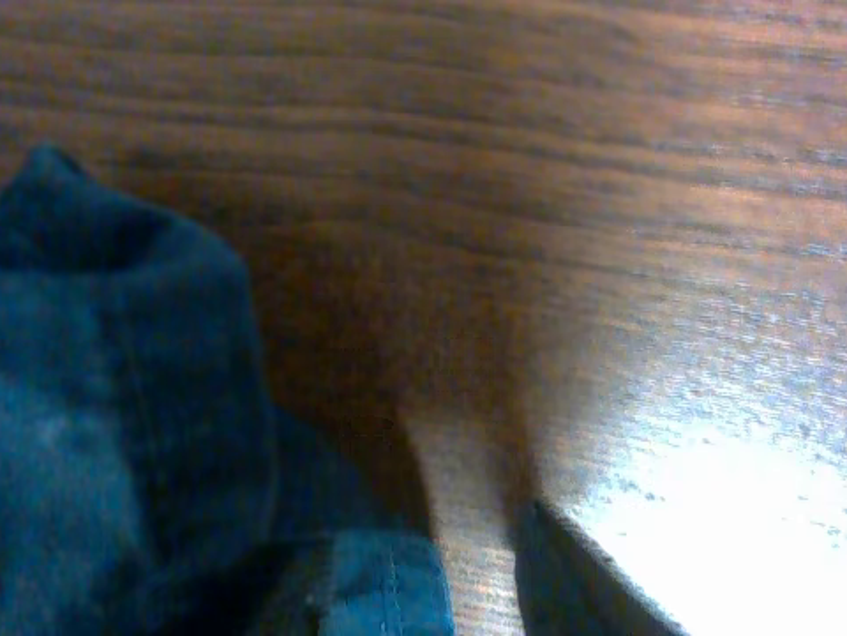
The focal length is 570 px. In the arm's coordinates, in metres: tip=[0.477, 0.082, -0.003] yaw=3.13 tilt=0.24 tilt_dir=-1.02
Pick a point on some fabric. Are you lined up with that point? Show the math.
Fabric: at (104, 497)
Where the gripper would land: (428, 503)
Gap right in the image ≈ -0.054 m
Gap up in the image ≈ 0.003 m
Image right, in the arm's axes = (cos(yaw), sin(yaw)) = (cos(3.13), sin(3.13)) = (-1.000, 0.012)
Image up, in the arm's axes = (-sin(yaw), cos(yaw)) = (-0.012, -1.000)
Move = gap right × image right + gap up × image up = -0.054 × (-1.000, 0.012) + 0.003 × (-0.012, -1.000) = (0.054, -0.004) m
Target = tip + move = (0.477, 0.082) + (0.054, -0.004) = (0.531, 0.078) m
Distance to move = √(0.054² + (-0.004)²) = 0.054 m
Lined up (within 0.02 m)? 0.054 ≥ 0.02, so no
